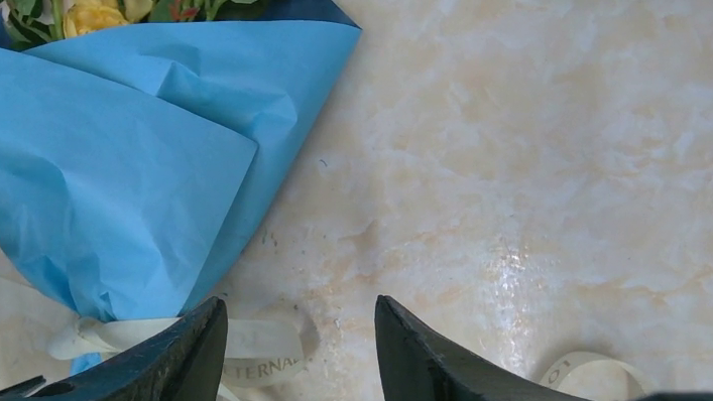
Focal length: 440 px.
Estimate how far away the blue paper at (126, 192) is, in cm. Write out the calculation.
Actual size ≈ 16.8 cm
Opposite edges: (126, 28), (127, 319)
Apparent size = √((127 - 126)² + (319 - 28)²) = 291 px
Distance = focal length × actual size / apparent size = 440 × 16.8 / 291 = 25.4 cm
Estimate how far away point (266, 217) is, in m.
0.304
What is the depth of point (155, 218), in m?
0.236
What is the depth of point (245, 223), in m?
0.270
